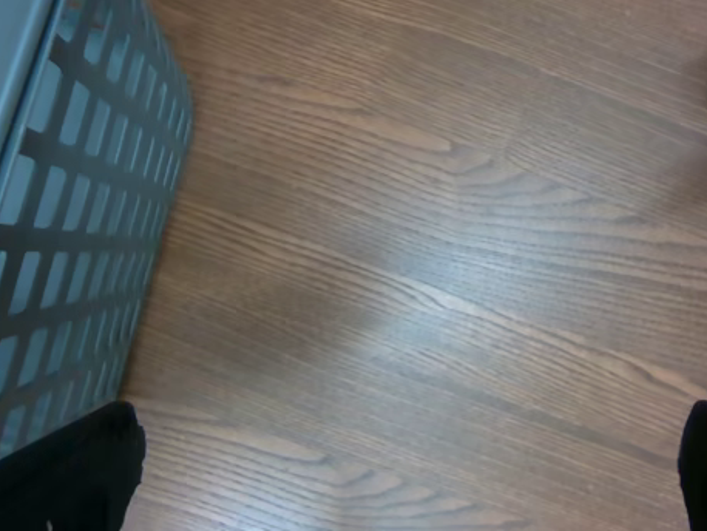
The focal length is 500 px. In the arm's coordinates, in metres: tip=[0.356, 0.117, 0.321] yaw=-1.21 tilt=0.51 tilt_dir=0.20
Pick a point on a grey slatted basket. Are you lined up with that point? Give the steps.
Grey slatted basket: pixel (42, 131)
Spot straight below the gripper: (350, 312)
Error right in the image ≈ -0.122 m
Error up in the image ≈ 0.082 m
Image right, in the arm's axes = (cos(yaw), sin(yaw)) = (cos(-1.21), sin(-1.21)) = (0.353, -0.936)
Image up, in the arm's axes = (-sin(yaw), cos(yaw)) = (0.936, 0.353)
Move = error right × image right + error up × image up = -0.122 × (0.353, -0.936) + 0.082 × (0.936, 0.353) = (0.034, 0.143) m
Target = tip + move = (0.356, 0.117) + (0.034, 0.143) = (0.390, 0.260) m
Length of the move = √(0.034² + 0.143²) = 0.147 m
Lined up (within 0.02 m)? 0.147 ≥ 0.02, so no
